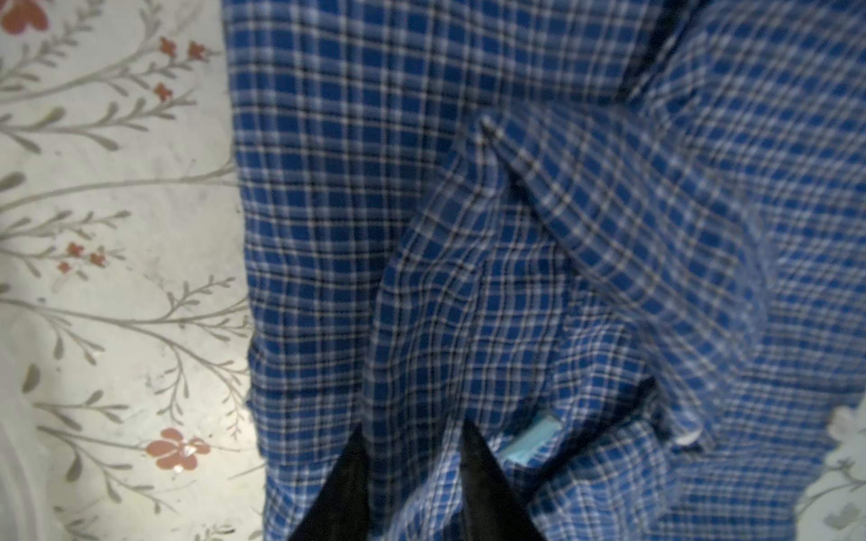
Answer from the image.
lateral/vertical alignment correction for the blue checked shirt located at [515, 234]
(Unit: cm) Reply in plain English.
Answer:
2.3 centimetres to the right and 6.0 centimetres up in the tool frame.
Quick check: fingertips to the blue checked shirt located at [515, 234], along the approach axis, how far? (Unit: cm) Tell me briefly.
Answer:
The blue checked shirt located at [515, 234] is 1.1 centimetres ahead.
